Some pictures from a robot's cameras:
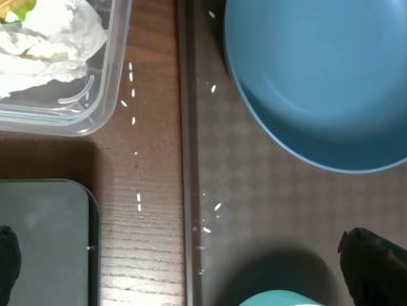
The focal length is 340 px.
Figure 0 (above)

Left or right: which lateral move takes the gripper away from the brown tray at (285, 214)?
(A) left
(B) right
A
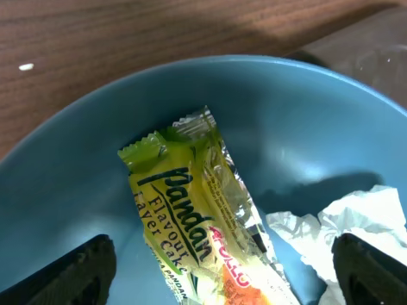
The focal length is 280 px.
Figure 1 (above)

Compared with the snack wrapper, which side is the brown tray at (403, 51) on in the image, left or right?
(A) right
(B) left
A
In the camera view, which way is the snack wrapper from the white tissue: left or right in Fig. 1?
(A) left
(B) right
A
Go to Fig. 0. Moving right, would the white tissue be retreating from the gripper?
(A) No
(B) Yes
A
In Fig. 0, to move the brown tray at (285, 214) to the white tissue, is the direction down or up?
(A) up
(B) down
A
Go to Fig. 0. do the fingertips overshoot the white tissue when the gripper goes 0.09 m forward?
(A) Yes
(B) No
B
